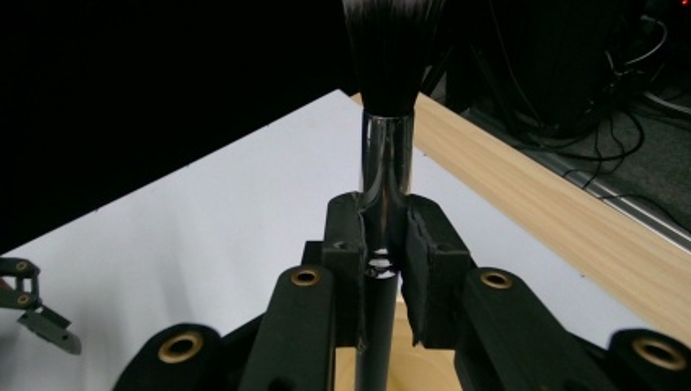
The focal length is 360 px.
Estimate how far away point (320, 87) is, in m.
0.63
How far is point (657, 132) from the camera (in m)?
1.35
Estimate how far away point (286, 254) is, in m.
0.36
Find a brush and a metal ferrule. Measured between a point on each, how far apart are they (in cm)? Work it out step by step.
Brush: at (390, 25), depth ≈ 6.6 cm
Metal ferrule: at (387, 131), depth ≈ 8.0 cm
Gap in the image plane ≈ 1.7 cm
Depth gap = 8.0 − 6.6 = 1.4 cm
Total distance = √(gap in the image plane² + depth gap²) = √(1.7² + 1.4²) = 2.2 cm
